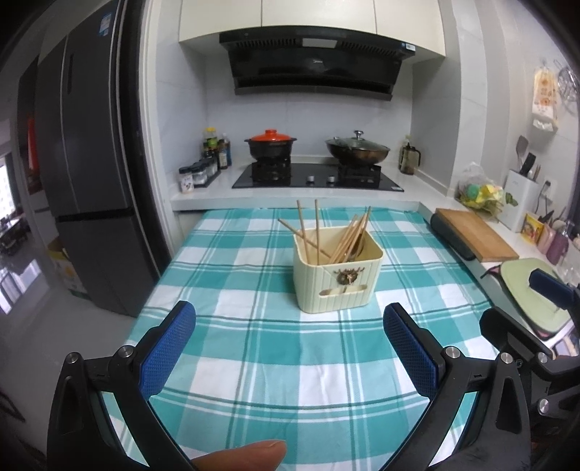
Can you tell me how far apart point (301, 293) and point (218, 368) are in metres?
0.205

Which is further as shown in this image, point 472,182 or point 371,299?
point 472,182

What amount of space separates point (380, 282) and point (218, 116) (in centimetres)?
122.1

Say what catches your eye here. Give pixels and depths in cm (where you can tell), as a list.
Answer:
- cream ribbed holder (338, 279): 37.8 cm
- red-lidded pot (270, 145): 92.0 cm
- wok (357, 150): 86.7 cm
- teal checked tablecloth (276, 348): 35.8 cm
- dark fridge (91, 181)
- wooden cutting board (475, 239): 49.6 cm

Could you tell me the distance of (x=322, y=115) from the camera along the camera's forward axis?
1134 mm

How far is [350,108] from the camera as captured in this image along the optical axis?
1.098 meters

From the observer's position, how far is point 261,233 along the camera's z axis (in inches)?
26.93

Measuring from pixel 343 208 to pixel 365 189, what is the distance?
0.515ft

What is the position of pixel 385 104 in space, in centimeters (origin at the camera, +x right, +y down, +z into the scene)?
(57.8, -80.5, 106.2)

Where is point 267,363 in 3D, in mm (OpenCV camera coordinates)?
(-34, 205, 331)

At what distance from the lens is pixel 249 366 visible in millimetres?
324

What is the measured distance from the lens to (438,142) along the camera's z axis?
864mm

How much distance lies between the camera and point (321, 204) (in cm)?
81.1

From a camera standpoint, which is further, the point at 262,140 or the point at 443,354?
the point at 262,140

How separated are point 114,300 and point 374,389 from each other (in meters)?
1.528

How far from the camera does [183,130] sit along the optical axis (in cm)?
85.2

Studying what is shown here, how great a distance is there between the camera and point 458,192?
2.729ft

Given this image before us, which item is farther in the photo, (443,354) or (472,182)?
(472,182)
